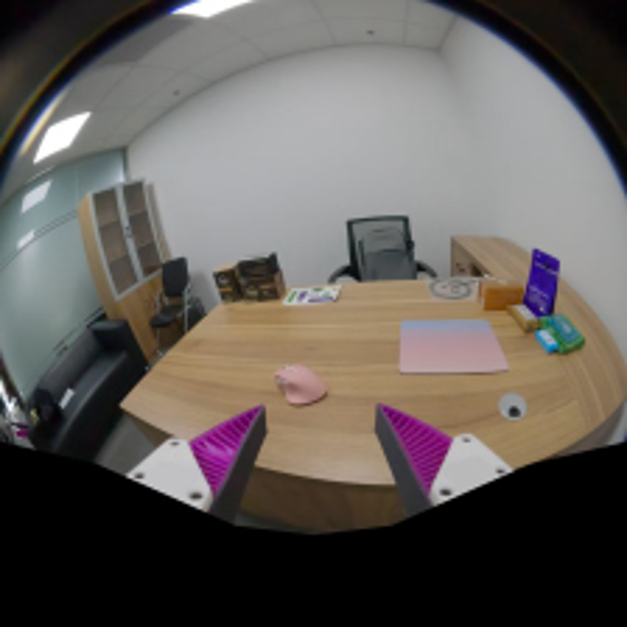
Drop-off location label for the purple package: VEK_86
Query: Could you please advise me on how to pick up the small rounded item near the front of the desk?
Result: Grip its sides gently.
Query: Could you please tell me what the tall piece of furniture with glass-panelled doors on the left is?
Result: It is a wooden cabinet.
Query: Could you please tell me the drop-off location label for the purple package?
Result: The drop-off location label is VEK_86.
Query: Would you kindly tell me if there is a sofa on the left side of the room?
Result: Yes, there is.
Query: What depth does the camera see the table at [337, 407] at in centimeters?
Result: approximately 42.9cm
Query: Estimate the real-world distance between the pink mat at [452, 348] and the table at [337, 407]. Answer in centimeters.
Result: approximately 29.7cm
